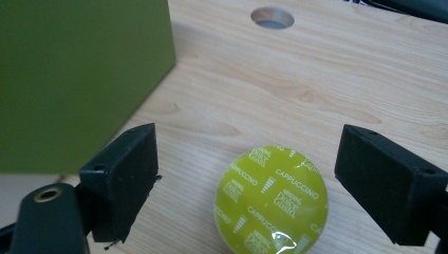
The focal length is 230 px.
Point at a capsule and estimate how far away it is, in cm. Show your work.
Position in the image: (271, 196)
Edges: (216, 200), (327, 200)
Apparent size = 327 - 216 = 111 px
True size ~ 5.5 cm
Depth = focal length * true size / apparent size = 230 * 5.5 / 111 = 11.4 cm
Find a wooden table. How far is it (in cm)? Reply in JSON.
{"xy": [338, 90], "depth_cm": 19.8}
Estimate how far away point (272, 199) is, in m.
0.110
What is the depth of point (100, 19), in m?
0.118
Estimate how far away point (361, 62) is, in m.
0.222
